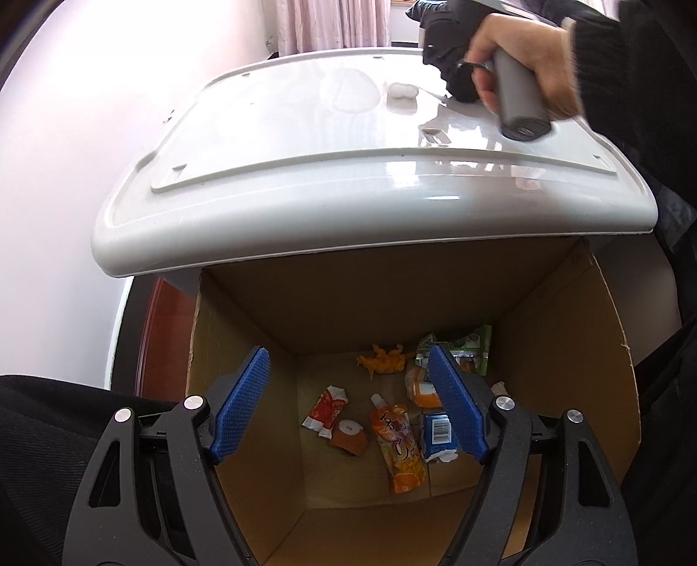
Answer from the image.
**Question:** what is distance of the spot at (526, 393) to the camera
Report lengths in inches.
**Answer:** 11.9 in.

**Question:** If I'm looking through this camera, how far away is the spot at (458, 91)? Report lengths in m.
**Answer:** 0.220 m.

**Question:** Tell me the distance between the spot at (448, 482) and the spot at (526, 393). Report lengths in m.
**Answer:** 0.194 m.

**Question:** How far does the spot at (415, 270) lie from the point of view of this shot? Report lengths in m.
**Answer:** 0.217 m.

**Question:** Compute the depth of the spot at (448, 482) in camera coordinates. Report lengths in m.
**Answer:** 0.330 m.

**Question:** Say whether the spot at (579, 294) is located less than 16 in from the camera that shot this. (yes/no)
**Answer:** Yes.

